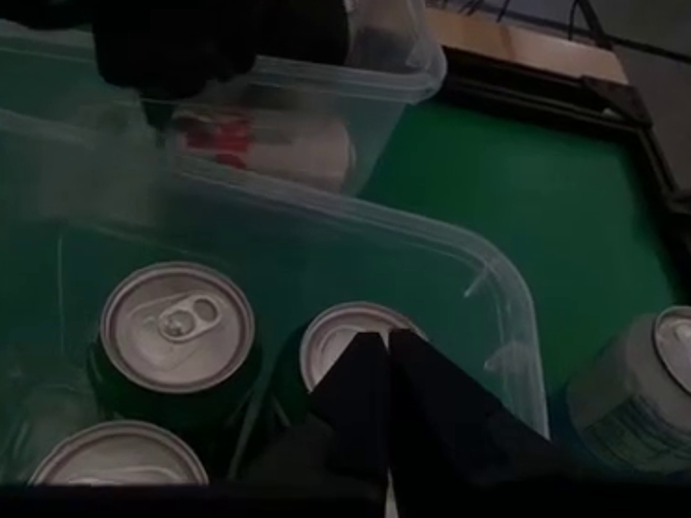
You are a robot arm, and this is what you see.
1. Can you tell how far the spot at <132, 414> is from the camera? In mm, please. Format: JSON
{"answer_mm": 202}
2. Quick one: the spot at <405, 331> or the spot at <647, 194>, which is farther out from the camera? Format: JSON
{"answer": "spot at <647, 194>"}
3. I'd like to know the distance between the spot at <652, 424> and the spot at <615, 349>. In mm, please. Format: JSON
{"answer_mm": 37}
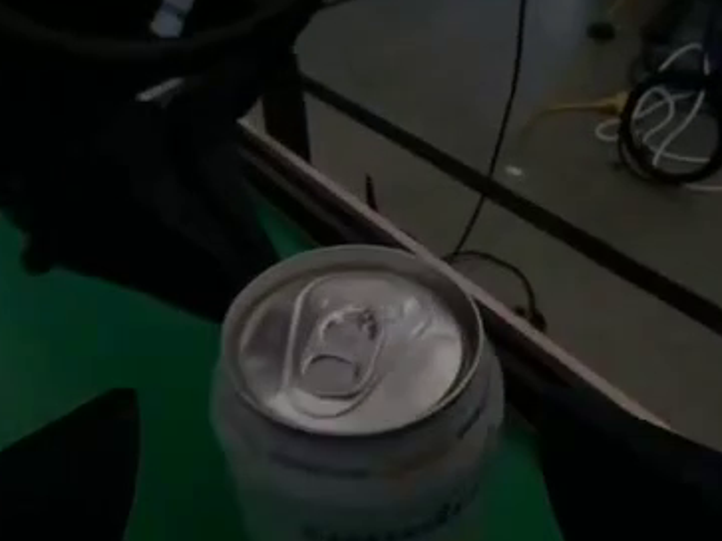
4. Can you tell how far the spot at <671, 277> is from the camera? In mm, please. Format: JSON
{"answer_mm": 1600}
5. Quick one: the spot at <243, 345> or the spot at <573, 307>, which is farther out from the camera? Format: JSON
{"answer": "spot at <573, 307>"}
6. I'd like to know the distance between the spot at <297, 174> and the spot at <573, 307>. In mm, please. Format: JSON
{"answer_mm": 1259}
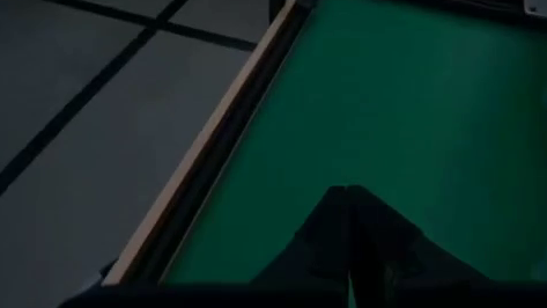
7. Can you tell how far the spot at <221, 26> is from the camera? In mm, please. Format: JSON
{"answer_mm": 1859}
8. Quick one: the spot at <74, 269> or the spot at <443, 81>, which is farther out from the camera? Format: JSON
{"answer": "spot at <74, 269>"}
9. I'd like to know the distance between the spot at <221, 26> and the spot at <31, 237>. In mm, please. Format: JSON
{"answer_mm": 1192}
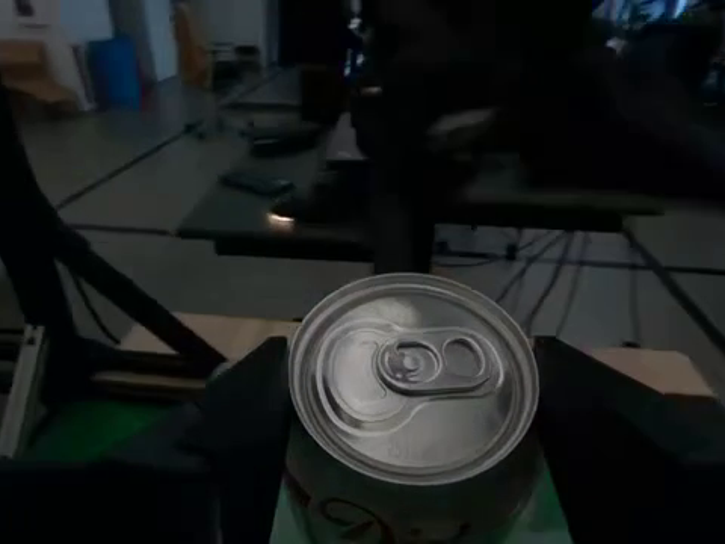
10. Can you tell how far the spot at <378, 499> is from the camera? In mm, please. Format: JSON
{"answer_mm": 91}
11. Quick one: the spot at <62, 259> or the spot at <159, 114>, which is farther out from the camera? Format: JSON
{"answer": "spot at <159, 114>"}
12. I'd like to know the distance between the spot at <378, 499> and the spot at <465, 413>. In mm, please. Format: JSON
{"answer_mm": 23}
